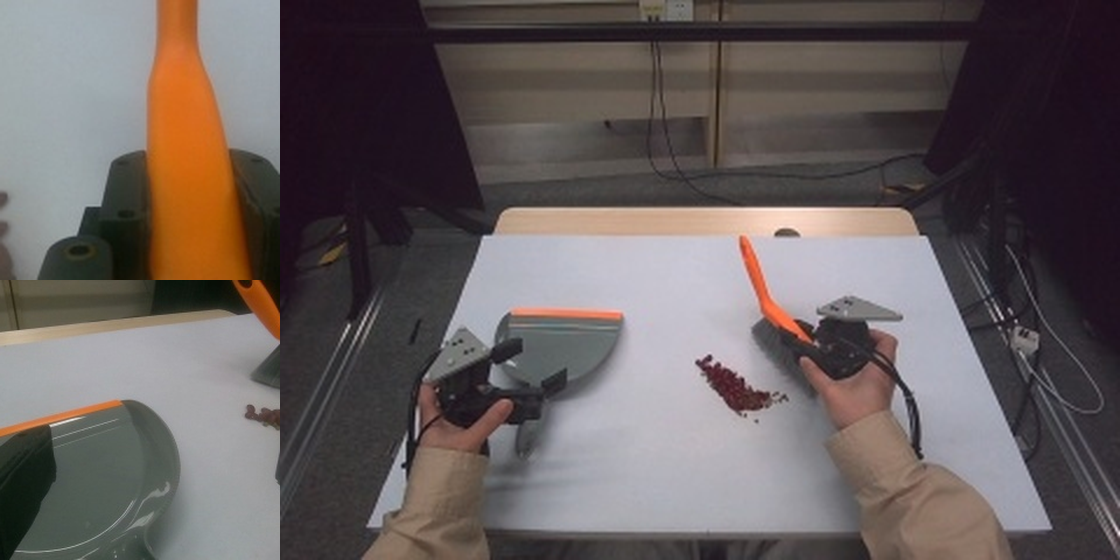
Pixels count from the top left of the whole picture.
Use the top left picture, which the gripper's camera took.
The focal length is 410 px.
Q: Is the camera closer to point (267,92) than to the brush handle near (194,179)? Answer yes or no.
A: no
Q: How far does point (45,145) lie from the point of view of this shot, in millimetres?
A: 224
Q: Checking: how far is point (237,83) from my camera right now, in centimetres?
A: 24
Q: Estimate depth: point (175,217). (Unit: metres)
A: 0.08
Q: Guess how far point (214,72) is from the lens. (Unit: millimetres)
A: 251
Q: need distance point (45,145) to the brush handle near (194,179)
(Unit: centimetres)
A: 15
